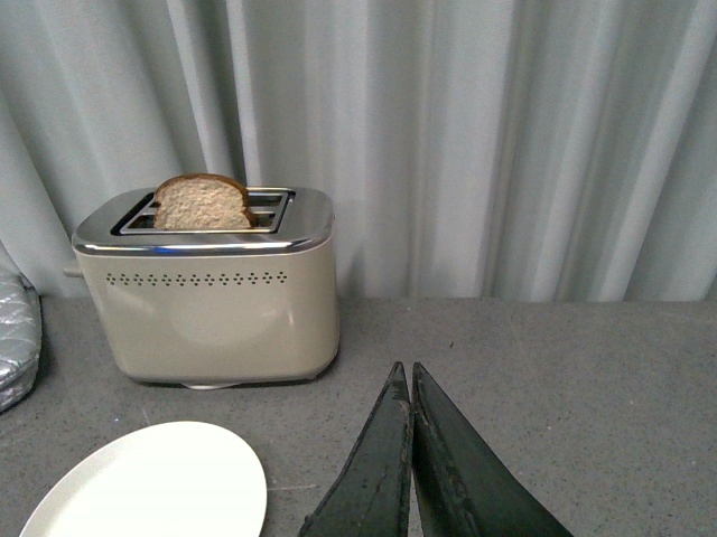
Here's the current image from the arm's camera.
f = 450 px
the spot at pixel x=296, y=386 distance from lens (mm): 500
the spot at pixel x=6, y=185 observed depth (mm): 563
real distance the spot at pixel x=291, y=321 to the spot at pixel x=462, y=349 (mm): 227
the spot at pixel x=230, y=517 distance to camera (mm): 366
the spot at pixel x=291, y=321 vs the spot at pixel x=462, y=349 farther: spot at pixel x=462, y=349
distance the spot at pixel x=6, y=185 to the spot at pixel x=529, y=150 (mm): 676
